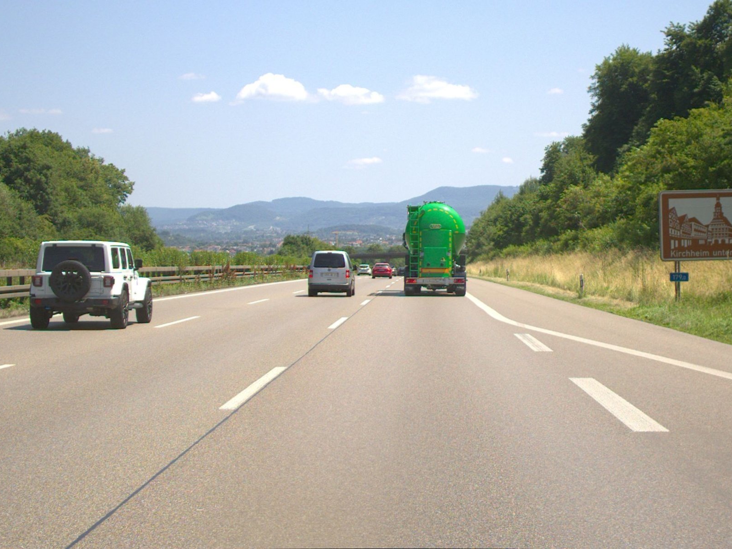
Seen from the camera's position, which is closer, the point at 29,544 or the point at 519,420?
the point at 29,544

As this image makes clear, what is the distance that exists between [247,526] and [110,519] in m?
0.84

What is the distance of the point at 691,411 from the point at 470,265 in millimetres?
47379

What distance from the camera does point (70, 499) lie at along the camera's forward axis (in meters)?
9.81

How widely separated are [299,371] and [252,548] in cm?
1274

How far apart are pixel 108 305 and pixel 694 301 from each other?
18.5 meters

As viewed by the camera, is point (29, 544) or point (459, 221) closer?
point (29, 544)

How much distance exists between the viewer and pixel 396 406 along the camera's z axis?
16.1 metres

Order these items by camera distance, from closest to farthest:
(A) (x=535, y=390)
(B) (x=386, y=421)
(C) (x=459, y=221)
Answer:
(B) (x=386, y=421) → (A) (x=535, y=390) → (C) (x=459, y=221)

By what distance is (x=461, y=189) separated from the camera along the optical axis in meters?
63.3

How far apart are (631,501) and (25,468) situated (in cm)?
438

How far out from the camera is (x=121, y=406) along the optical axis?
15936 mm

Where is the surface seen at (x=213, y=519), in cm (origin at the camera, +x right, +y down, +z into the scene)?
(-90, 143, 926)

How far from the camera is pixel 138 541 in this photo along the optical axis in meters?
8.53

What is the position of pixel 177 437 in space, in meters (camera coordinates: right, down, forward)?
(-1.59, 1.36, 13.25)

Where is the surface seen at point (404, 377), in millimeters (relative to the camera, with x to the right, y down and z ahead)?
(491, 1304, 20007)

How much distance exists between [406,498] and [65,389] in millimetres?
8699

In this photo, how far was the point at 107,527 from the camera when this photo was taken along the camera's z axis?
29.1ft

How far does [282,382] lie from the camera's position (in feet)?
62.8

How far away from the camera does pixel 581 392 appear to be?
17.9m

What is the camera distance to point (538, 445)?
1270 cm

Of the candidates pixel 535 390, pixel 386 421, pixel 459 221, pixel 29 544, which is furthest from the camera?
pixel 459 221

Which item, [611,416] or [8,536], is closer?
[8,536]
